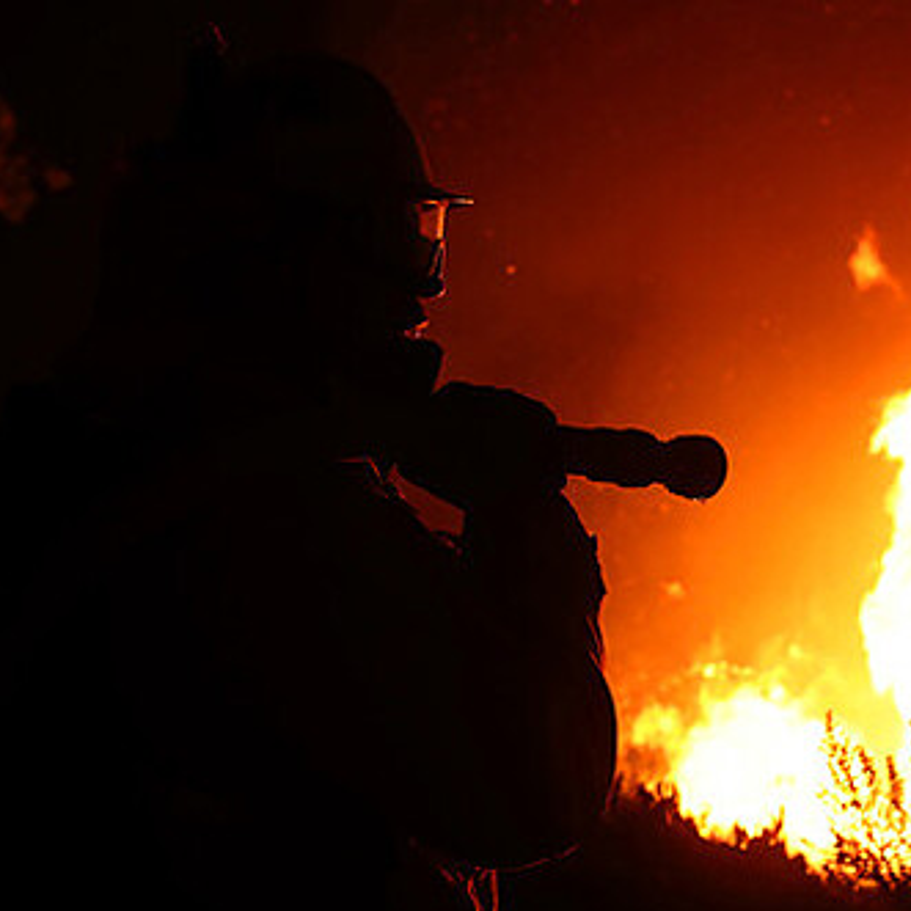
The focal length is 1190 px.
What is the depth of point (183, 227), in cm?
114.8
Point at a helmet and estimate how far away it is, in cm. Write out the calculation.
Position in the image: (331, 163)
Endpoints: (224, 78), (441, 254)
Size in the image = √((441 − 224)² + (254 − 78)²) = 279 px
Real size ≈ 29.0 cm
Distance = focal length × real size ÷ size in the image = 1190 × 29.0 ÷ 279 = 123.7 cm
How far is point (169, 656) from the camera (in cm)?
98.4
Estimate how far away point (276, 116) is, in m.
1.231
